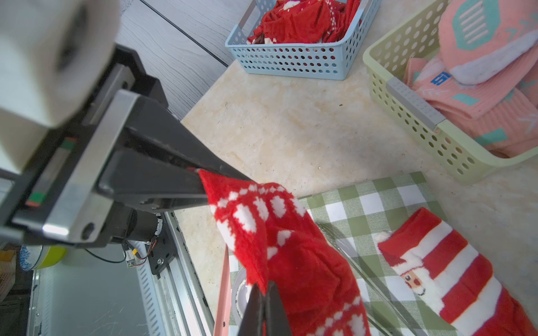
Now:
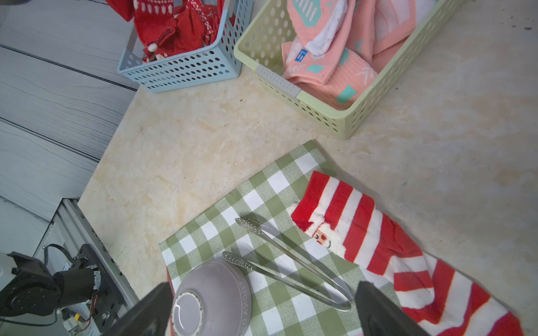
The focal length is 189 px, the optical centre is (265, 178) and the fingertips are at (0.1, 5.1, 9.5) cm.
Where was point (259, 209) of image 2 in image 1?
[338, 223]
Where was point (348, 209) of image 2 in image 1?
[457, 264]
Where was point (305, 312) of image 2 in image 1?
out of view
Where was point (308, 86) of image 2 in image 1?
[450, 116]
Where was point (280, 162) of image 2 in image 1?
[379, 184]
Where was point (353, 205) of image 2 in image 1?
[465, 261]
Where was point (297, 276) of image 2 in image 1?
[368, 308]
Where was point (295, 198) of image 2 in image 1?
[386, 227]
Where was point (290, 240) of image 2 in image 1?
[368, 268]
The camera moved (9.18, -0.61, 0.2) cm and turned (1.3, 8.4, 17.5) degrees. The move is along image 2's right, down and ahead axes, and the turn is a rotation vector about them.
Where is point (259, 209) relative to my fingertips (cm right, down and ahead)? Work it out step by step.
In image 1: (338, 223)
Lens distortion: small
Corrected for the turn = (338, 223) rotated by (-1.3, -8.4, -17.5) degrees = (318, 206)
Disparity in x = 318 - 259 = 59 px
Pixels from centre = 318 - 265 = 53 px
Depth = (focal length * move right - pixels from centre * move ahead) / disparity = (189 * 9.18 - 53 * 0.2) / 59 = (1735.02 - 10.6) / 59 = 1724.42 / 59 = 29.2 cm
Right of the camera ~ -1.0 cm
Down from the camera ~ 4.5 cm
From the fingertips = (right, down, depth) - fingertips = (-1.0, 4.5, 29.2) - (0.1, 5.1, 9.5) = (-1.1, -0.6, 19.7) cm
Is that point where the fingertips would close? no
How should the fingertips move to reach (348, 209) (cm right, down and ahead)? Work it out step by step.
In image 1: (457, 264)
Lens distortion: small
Corrected for the turn = (457, 264) rotated by (-1.3, -8.4, -17.5) degrees = (423, 207)
Disparity in x = 423 - 348 = 75 px
Pixels from centre = 423 - 265 = 158 px
Depth = (focal length * move right - pixels from centre * move ahead) / disparity = (189 * 9.18 - 158 * 0.2) / 75 = (1735.02 - 31.6) / 75 = 1703.42 / 75 = 22.7 cm
Right of the camera ~ 10.1 cm
Down from the camera ~ 3.5 cm
From the fingertips = (right, down, depth) - fingertips = (10.1, 3.5, 22.7) - (0.1, 5.1, 9.5) = (10.0, -1.6, 13.2) cm
Is that point where the fingertips would close? no
